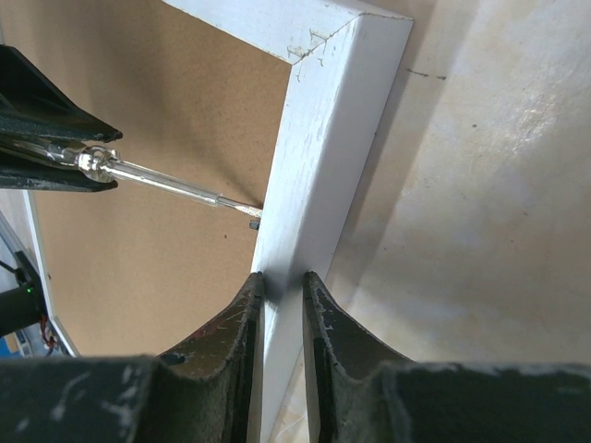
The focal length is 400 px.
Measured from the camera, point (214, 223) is 7.8 inches away.
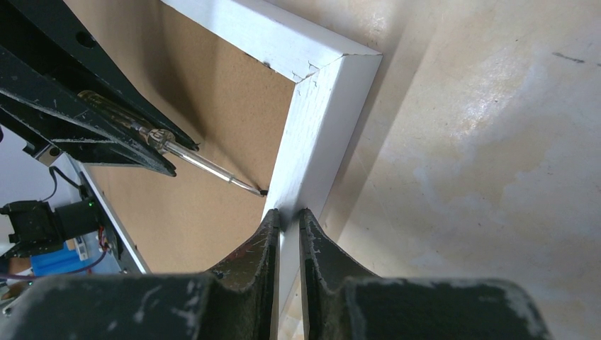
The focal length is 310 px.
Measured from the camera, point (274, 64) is 4.9 inches away.
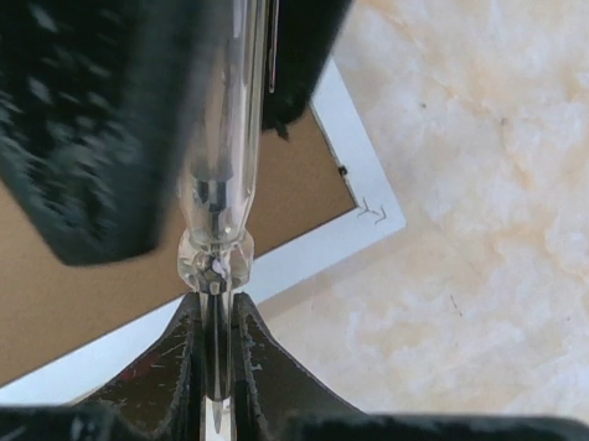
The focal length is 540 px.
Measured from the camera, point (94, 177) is 1.8 inches away.
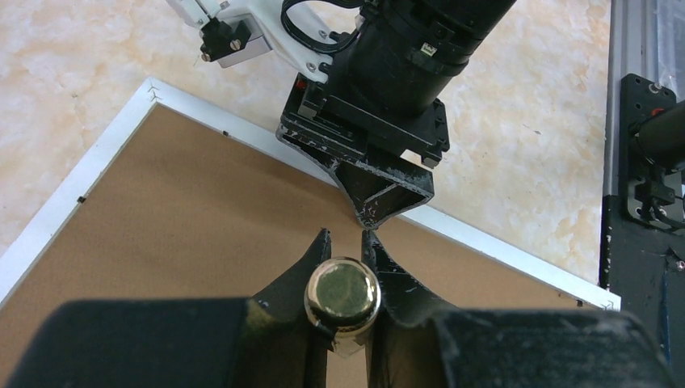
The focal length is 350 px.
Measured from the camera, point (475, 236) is 11.9 inches away.
